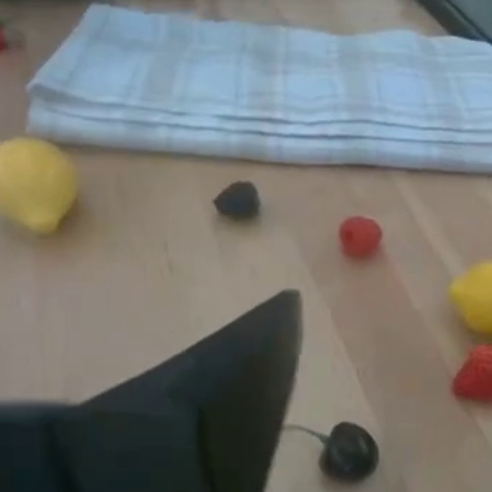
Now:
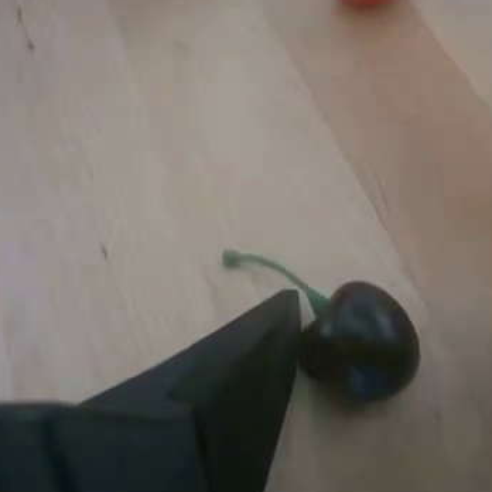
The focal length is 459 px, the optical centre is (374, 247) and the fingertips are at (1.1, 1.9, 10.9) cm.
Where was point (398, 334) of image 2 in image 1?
[369, 450]
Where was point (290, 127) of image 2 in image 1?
[315, 329]
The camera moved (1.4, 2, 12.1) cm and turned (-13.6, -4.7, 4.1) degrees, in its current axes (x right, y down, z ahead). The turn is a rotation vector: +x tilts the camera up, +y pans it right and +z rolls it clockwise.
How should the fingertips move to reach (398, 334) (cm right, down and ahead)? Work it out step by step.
In image 1: (369, 450)
Lens distortion: small, but there's too little parallax to triangulate reliably
Estimated depth ≈ 9.6 cm
Right of the camera = (x − centre x) × depth ÷ focal length = (398 − 374) × 9.6 ÷ 459 = 0.5 cm
Down from the camera = (y − centre y) × depth ÷ focal length = (334 − 247) × 9.6 ÷ 459 = 1.8 cm
Offset = (right, down, depth) − fingertips = (0.5, 1.8, 9.6) − (1.1, 1.9, 10.9) = (-0.6, -0.1, -1.3) cm
Between the fingers? yes
